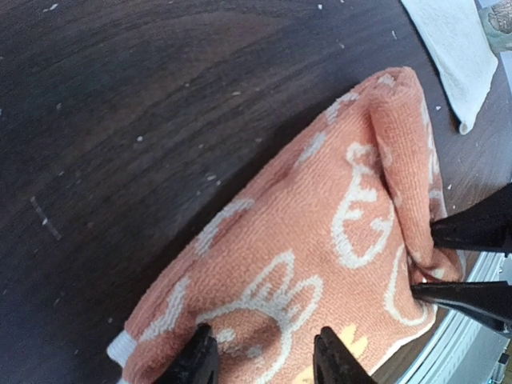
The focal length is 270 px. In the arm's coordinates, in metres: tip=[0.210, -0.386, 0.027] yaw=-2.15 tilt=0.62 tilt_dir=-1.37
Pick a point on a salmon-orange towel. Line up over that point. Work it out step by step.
Salmon-orange towel: at (322, 244)
Going straight down, the gripper lands at: (260, 334)
Gap right in the picture ≈ 0.026 m
Gap up in the picture ≈ 0.036 m
Picture right, in the arm's axes = (cos(yaw), sin(yaw)) = (cos(-2.15), sin(-2.15)) = (-0.547, -0.837)
Picture up, in the arm's axes = (-sin(yaw), cos(yaw)) = (0.837, -0.547)
Move = gap right · picture right + gap up · picture up = 0.026 · (-0.547, -0.837) + 0.036 · (0.837, -0.547) = (0.016, -0.041) m
New position = tip + move = (0.210, -0.386) + (0.016, -0.041) = (0.226, -0.427) m
Distance to move = √(0.016² + (-0.041)²) = 0.044 m
Already lined up (within 0.02 m)? 0.044 ≥ 0.02, so no
